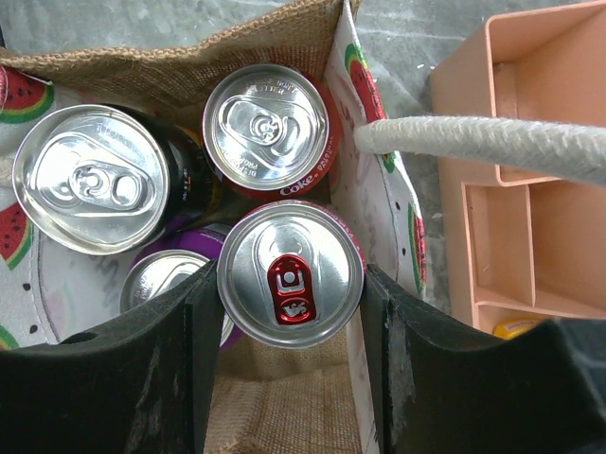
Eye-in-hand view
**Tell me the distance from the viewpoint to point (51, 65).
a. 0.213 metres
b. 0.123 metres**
b.

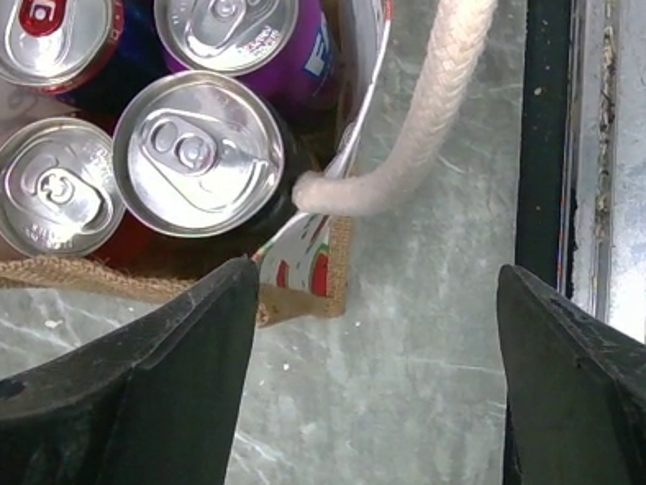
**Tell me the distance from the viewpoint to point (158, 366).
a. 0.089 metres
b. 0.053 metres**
a.

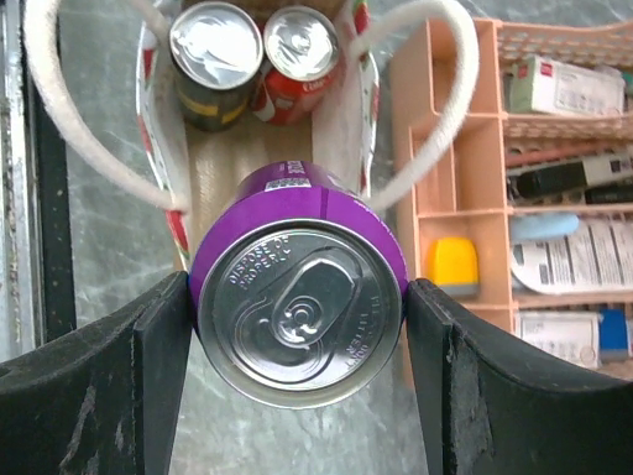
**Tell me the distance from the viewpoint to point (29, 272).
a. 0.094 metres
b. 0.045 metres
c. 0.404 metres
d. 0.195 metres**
c.

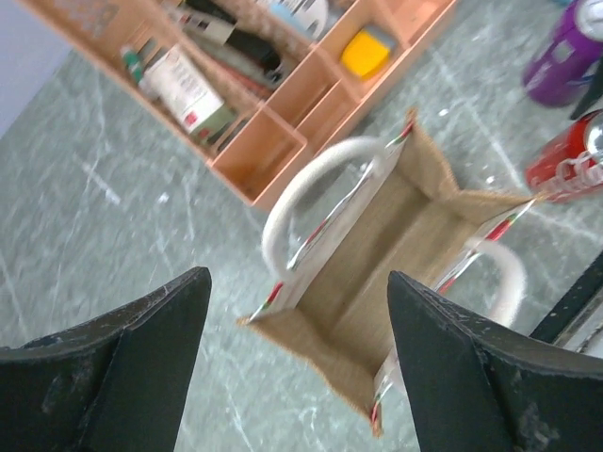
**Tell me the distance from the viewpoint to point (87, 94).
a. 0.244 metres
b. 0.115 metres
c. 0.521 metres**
c.

